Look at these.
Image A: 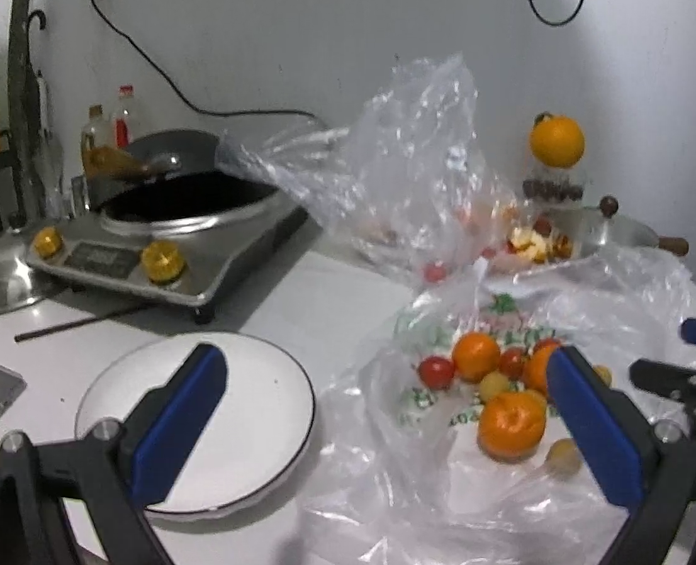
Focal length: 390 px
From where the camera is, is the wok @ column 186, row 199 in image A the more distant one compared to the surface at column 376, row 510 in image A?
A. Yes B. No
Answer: A.
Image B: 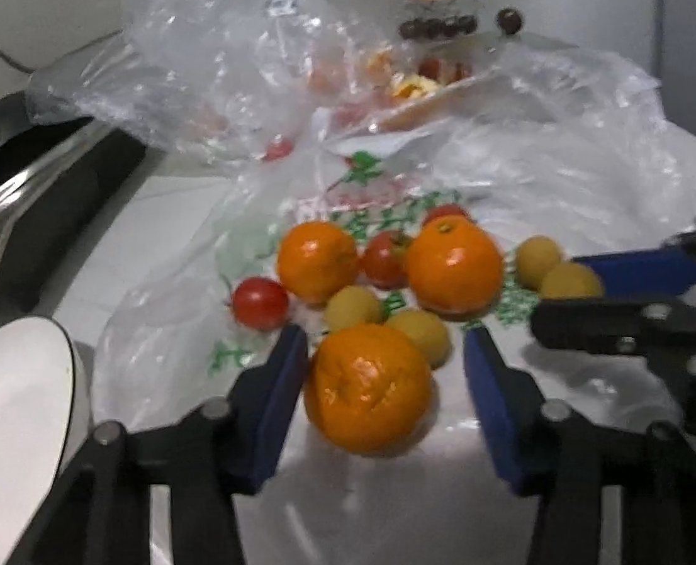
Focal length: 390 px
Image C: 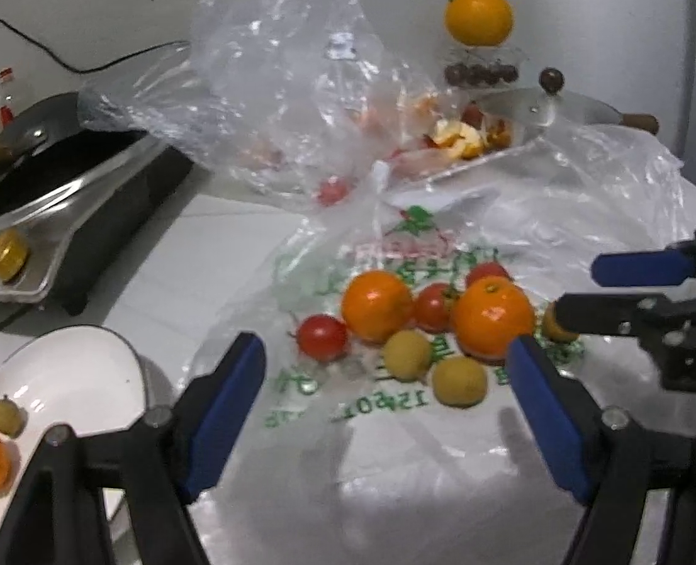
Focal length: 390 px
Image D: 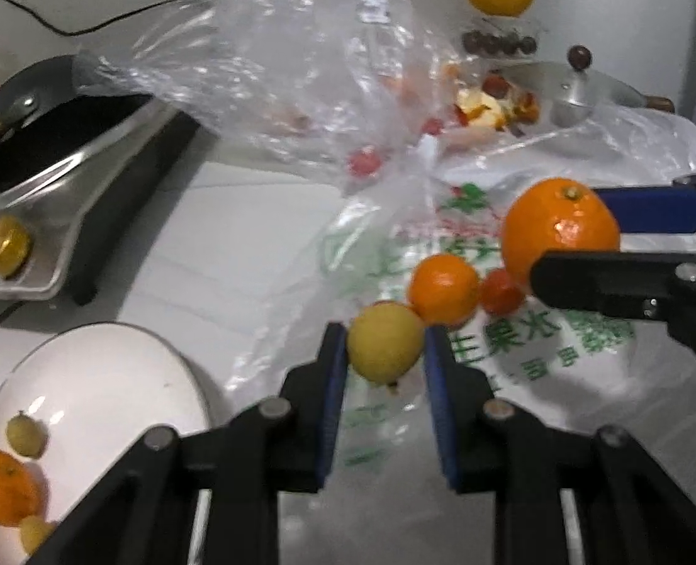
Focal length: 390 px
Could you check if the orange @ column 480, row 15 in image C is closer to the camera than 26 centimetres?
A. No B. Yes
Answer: A.
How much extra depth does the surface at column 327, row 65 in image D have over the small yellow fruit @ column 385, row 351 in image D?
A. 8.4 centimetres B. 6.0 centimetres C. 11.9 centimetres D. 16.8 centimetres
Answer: D.
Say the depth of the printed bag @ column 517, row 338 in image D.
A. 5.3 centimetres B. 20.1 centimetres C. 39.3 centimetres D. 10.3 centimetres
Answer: B.
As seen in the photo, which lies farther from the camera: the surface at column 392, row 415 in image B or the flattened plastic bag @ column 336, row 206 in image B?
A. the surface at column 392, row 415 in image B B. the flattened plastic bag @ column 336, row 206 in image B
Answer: B.
